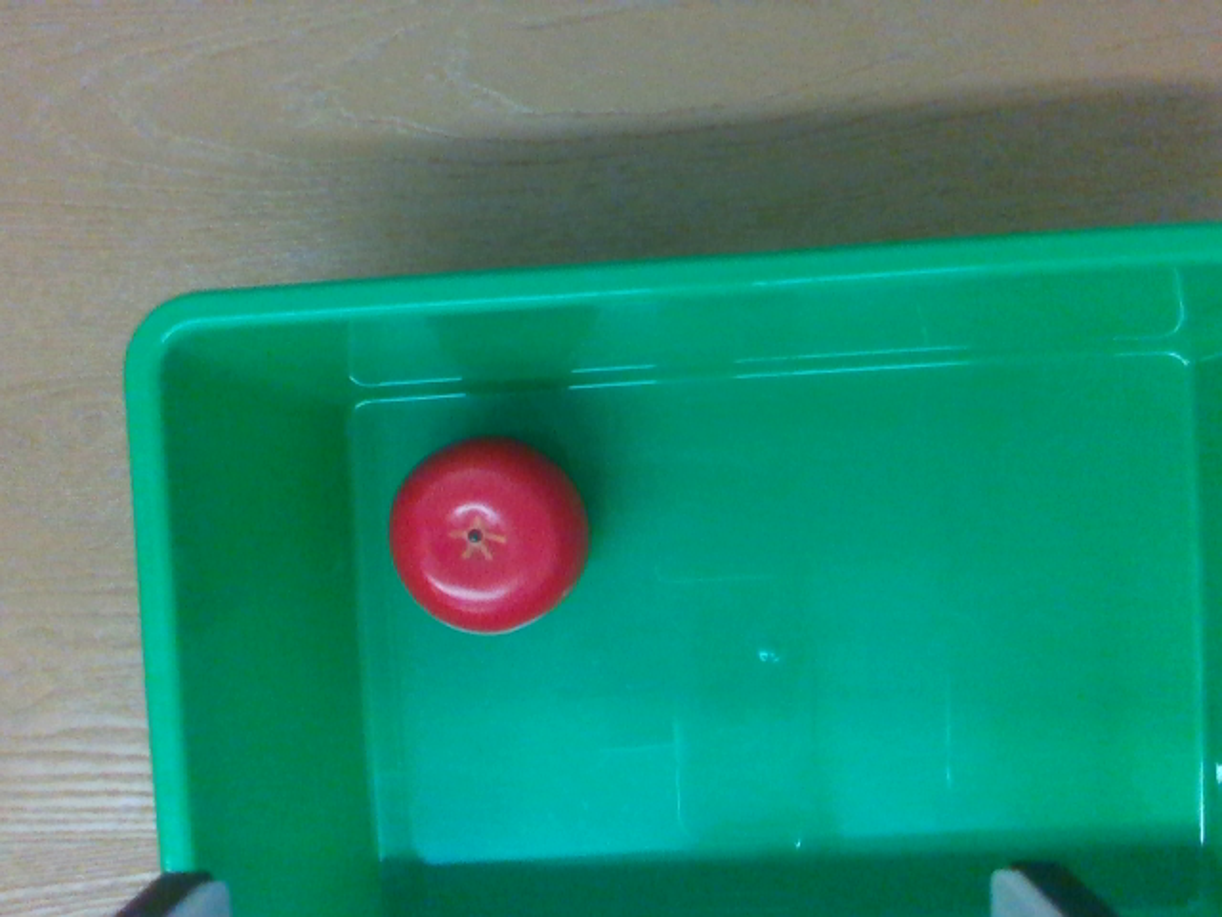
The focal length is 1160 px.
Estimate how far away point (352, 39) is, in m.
0.484
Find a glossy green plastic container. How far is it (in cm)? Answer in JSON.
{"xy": [884, 644], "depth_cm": 47.9}
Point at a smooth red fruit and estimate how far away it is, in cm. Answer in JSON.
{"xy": [489, 530], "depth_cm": 41.8}
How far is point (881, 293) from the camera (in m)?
0.361
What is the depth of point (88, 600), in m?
0.508
